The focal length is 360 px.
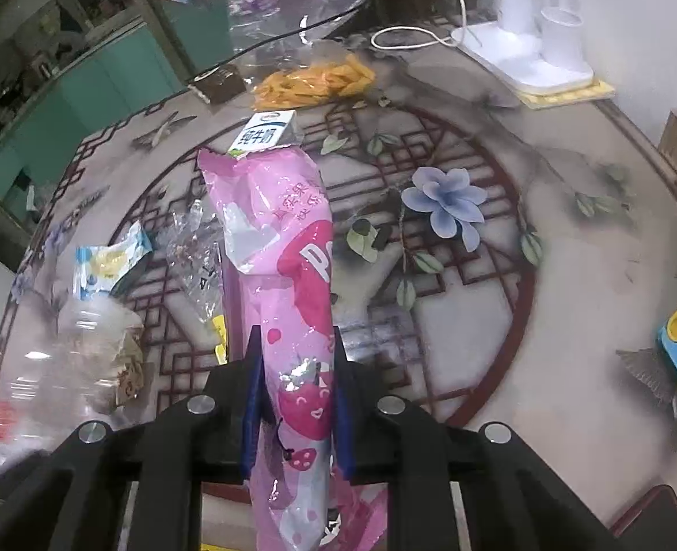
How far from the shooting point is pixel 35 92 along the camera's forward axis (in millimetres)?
1586

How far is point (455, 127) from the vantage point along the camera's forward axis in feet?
1.083

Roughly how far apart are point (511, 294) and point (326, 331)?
186 millimetres

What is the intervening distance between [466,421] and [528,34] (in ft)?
1.621

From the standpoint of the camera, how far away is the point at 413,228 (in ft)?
0.910

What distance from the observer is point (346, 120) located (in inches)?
14.73

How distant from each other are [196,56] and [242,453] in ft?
3.977

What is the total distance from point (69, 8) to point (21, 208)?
1908 millimetres

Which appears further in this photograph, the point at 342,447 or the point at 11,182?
the point at 11,182

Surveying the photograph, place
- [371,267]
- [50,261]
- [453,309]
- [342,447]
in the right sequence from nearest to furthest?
[342,447]
[453,309]
[371,267]
[50,261]

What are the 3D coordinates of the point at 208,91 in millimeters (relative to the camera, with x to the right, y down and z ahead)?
(-191, -279, 458)

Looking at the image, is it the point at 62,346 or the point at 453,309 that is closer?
the point at 453,309

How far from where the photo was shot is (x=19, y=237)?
131.5 centimetres

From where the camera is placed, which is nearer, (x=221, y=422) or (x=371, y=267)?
(x=221, y=422)

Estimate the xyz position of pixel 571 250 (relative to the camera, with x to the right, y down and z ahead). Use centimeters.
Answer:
(18.3, -1.6, 23.3)

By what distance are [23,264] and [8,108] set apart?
214.4cm

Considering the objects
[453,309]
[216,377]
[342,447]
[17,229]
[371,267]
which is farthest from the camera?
[17,229]

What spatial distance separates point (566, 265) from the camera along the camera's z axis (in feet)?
0.749

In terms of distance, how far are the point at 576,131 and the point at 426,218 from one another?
213 mm

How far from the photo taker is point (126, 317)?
26.0 cm

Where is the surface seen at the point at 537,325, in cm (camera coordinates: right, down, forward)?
(13.6, 3.5, 21.3)

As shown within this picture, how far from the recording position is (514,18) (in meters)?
0.351

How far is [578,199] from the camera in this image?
0.829 feet
